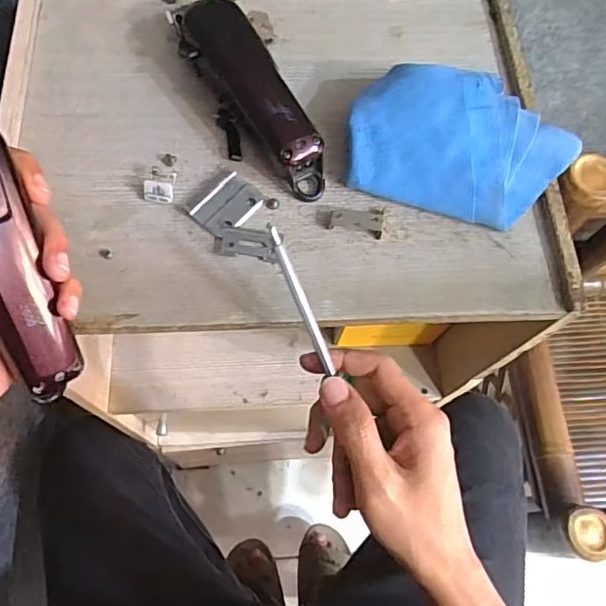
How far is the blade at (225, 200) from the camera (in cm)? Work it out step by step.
Endpoints: (202, 227), (248, 182)
True size ~ 4.5 cm
Size in the image = sqrt((248 - 202)**2 + (227 - 182)**2) = 64 px
Focal length ~ 540 px
Distance = focal length * true size / size in the image = 540 * 4.5 / 64 = 38.0 cm
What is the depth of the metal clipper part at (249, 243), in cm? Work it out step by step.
Endpoints: (214, 238), (275, 248)
True size ~ 4.1 cm
Size in the image = sqrt((275 - 214)**2 + (248 - 238)**2) = 62 px
Distance = focal length * true size / size in the image = 540 * 4.1 / 62 = 35.7 cm
